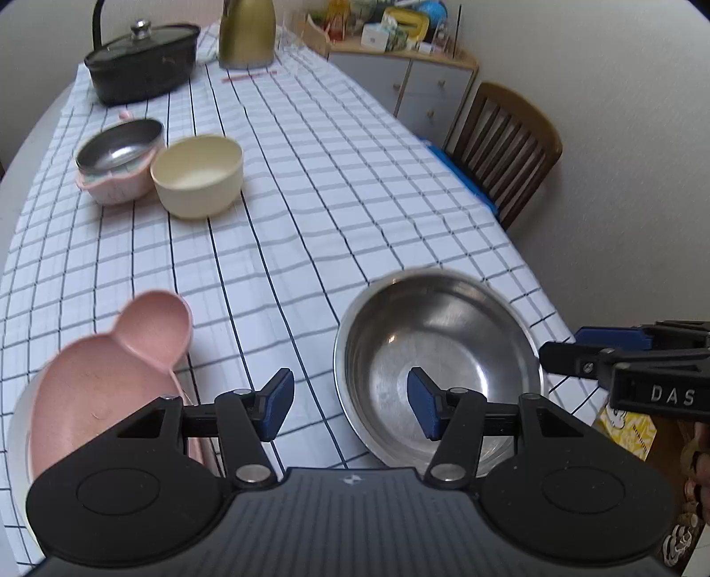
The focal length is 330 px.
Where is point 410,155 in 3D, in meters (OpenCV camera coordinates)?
(0.097, -0.228, 0.501)

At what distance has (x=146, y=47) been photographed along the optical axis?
0.398m

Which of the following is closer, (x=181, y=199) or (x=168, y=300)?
(x=168, y=300)

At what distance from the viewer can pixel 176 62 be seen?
0.472m

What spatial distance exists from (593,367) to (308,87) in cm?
69.3

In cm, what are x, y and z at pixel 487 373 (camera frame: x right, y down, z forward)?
(13.3, 7.6, 30.0)

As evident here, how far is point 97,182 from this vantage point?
27.4 centimetres

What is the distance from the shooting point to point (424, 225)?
41.0 centimetres

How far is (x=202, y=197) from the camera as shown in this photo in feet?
1.030

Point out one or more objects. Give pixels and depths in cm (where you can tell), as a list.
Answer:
- steel bowl (439, 359): 30.7 cm
- cream bowl (197, 182)

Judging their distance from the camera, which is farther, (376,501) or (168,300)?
(168,300)

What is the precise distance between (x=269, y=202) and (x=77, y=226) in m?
0.263

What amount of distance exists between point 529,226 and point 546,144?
0.321 metres

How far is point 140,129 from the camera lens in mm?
343

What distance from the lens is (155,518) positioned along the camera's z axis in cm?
4.1

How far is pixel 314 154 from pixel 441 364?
13.47 inches

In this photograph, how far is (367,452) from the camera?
25.1 cm

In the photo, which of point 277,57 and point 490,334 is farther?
point 277,57
